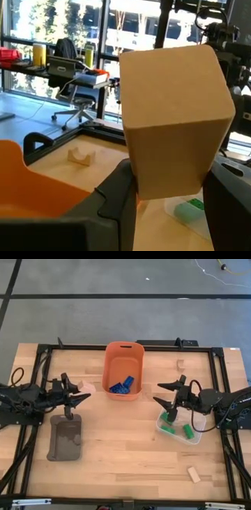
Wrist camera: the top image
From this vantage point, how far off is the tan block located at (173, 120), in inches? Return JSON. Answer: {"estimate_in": 2.3}
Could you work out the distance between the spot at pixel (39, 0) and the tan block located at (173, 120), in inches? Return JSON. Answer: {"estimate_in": 159.5}
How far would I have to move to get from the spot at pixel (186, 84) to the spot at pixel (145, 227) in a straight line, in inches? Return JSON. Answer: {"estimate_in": 16.9}
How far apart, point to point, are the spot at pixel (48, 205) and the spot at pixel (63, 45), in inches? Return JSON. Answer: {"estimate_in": 108.2}
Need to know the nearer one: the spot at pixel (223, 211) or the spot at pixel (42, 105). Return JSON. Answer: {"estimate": "spot at pixel (223, 211)"}
